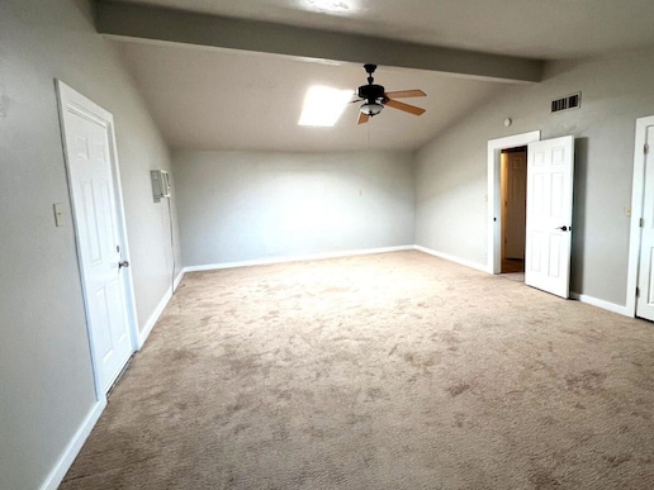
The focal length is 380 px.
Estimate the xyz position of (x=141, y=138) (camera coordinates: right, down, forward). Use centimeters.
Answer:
(-209, -119, 438)

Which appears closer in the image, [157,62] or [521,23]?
[521,23]

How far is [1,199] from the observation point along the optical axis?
5.47ft

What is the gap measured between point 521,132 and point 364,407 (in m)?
4.47

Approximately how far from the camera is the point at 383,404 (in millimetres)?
2429

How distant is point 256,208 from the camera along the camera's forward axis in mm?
7389

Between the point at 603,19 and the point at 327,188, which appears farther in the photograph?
the point at 327,188

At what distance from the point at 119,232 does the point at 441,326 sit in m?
3.12

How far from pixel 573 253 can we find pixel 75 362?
5044 millimetres

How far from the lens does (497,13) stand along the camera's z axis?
312 centimetres

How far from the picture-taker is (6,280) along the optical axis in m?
1.63

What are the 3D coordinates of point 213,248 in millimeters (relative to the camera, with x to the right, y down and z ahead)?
(-2150, 90, 7245)

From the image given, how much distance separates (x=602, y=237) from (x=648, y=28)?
6.62 feet

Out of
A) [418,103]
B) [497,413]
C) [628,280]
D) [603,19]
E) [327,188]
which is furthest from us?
[327,188]

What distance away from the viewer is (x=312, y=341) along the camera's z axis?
11.6 ft

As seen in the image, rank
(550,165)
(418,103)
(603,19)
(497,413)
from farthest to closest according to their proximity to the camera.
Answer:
(418,103), (550,165), (603,19), (497,413)

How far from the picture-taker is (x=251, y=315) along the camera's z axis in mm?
4351

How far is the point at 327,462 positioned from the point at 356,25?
345 cm

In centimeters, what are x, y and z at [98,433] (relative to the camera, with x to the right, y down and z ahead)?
(-138, 115, 226)

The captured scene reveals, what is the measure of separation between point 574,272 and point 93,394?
4999mm

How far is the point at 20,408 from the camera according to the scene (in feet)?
5.29

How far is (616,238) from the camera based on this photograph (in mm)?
4014

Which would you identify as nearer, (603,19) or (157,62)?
(603,19)
